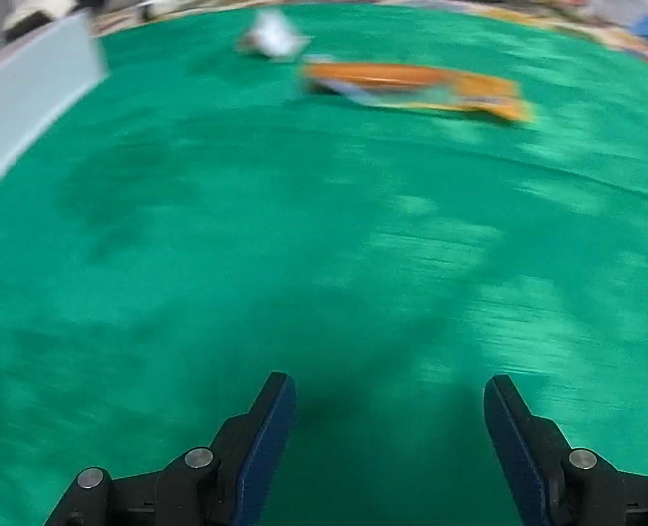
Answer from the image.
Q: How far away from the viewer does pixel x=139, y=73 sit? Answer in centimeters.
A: 37.6 cm
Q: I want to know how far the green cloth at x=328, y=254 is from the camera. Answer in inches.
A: 6.8 in
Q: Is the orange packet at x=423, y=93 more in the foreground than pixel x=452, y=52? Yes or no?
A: yes
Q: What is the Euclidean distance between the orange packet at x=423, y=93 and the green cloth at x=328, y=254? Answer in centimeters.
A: 15.4 cm
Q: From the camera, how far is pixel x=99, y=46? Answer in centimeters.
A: 53.0 cm
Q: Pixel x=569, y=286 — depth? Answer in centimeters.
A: 14.7 cm
